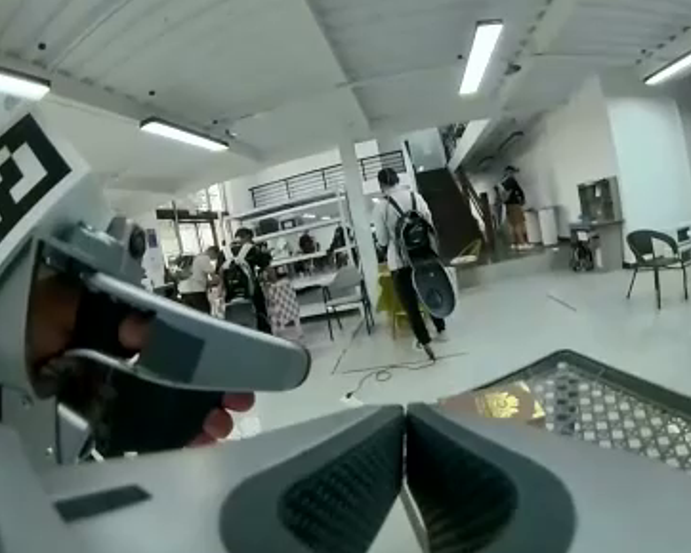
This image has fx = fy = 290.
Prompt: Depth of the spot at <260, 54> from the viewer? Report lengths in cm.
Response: 211 cm.

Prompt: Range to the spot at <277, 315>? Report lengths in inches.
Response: The camera is 130 in from the spot at <277, 315>.

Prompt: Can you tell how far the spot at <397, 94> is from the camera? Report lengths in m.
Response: 3.17 m from the camera.

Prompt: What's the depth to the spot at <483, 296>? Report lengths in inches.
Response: Roughly 139 in from the viewpoint.

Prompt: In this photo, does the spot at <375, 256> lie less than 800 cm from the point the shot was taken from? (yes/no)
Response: yes

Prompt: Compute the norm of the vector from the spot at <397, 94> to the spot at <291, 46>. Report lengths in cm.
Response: Somewhere around 162 cm.

